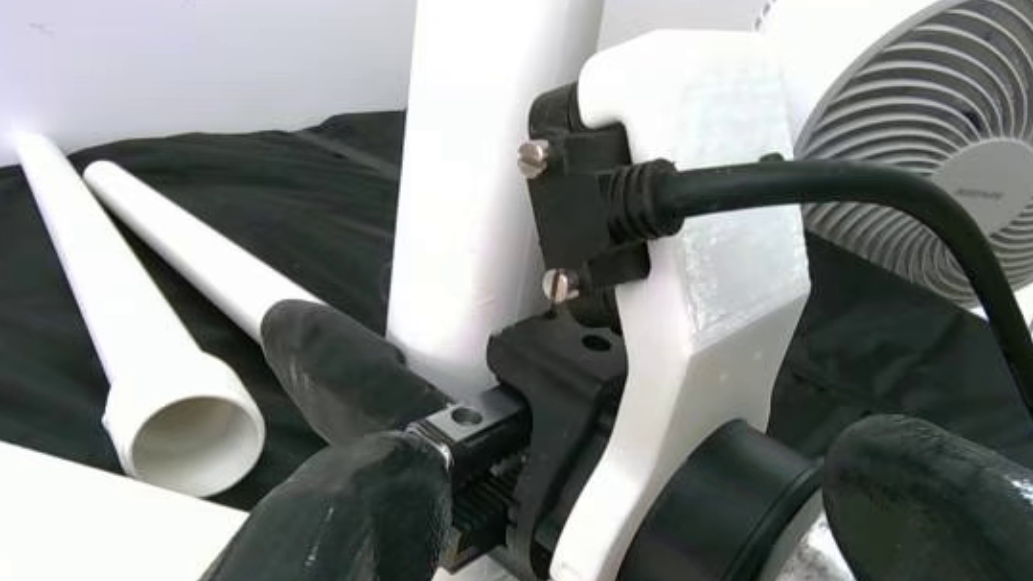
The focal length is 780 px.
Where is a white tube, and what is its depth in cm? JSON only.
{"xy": [242, 286], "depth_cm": 38.6}
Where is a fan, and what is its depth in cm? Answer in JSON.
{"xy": [1005, 71], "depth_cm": 45.1}
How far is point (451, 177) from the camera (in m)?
0.16
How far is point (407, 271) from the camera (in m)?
0.18
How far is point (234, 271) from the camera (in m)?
0.40
